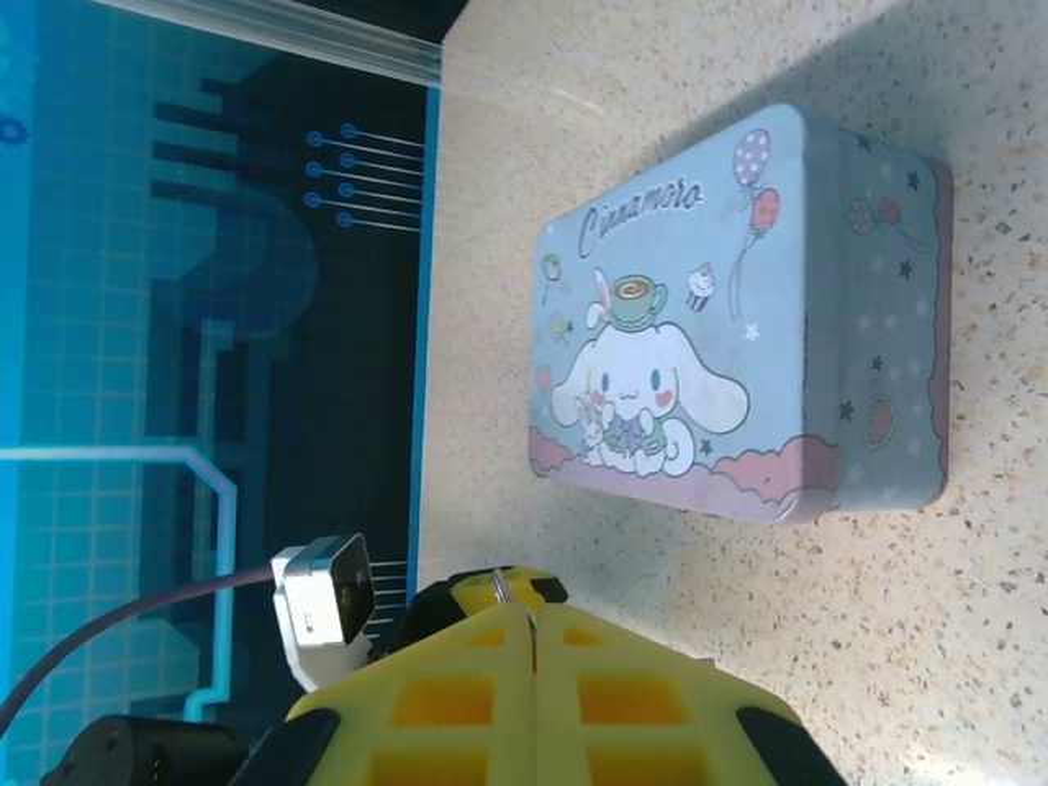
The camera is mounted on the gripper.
Question: Depth check: which is nearer the camera, the tin box or the key?
Answer: the tin box

Question: The tin box length, in cm?
Answer: 18.2 cm

Question: Teleop here, how wide is the tin box so I can set the jaws, in cm?
Answer: 12.7 cm

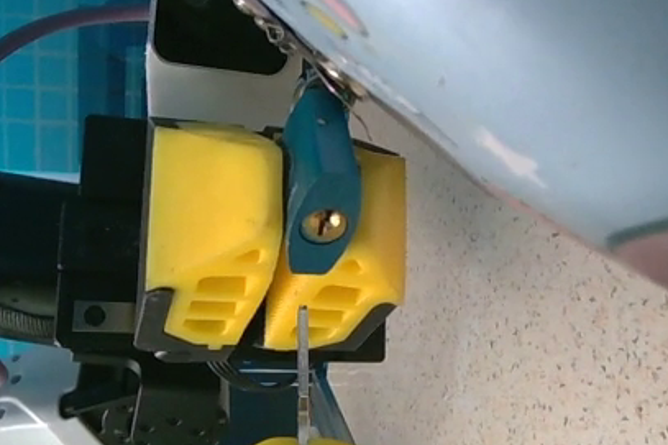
Question: The padlock length, in cm?
Answer: 3.6 cm

